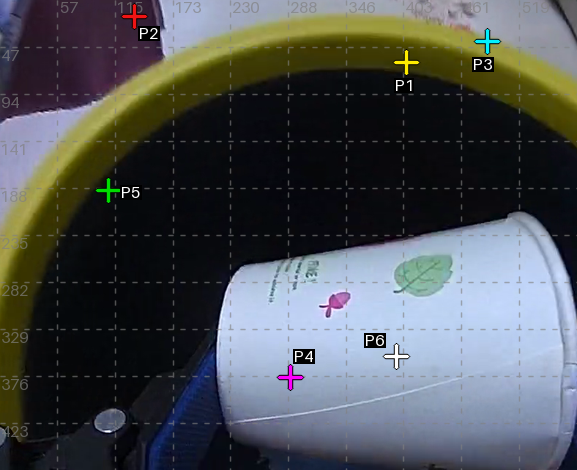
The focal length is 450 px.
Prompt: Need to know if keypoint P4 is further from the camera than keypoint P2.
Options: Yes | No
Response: No

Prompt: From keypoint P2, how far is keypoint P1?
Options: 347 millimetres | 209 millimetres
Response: 347 millimetres

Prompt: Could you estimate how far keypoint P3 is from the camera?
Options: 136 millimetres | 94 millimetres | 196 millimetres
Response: 136 millimetres

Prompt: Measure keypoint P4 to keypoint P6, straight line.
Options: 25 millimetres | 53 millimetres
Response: 25 millimetres

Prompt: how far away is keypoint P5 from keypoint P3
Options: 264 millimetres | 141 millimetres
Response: 141 millimetres

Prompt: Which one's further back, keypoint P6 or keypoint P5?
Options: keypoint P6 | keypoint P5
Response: keypoint P5

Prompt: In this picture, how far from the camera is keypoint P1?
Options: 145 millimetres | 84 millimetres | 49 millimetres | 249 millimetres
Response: 145 millimetres

